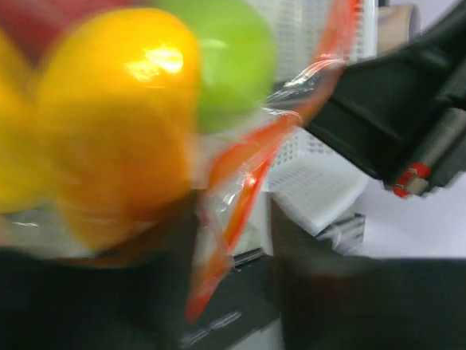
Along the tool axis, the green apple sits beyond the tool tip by 0.066 meters.
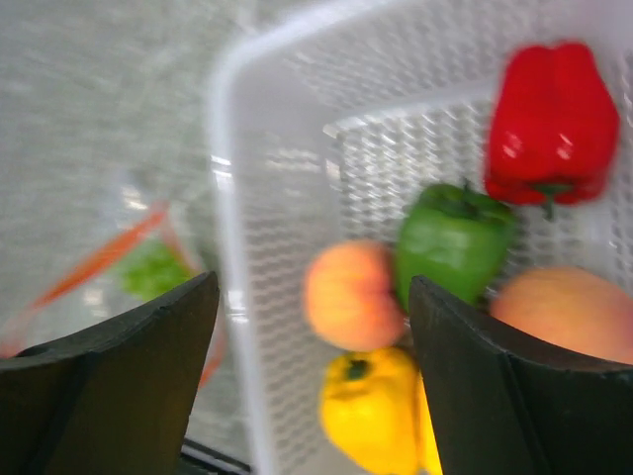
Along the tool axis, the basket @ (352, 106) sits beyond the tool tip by 0.192 meters.
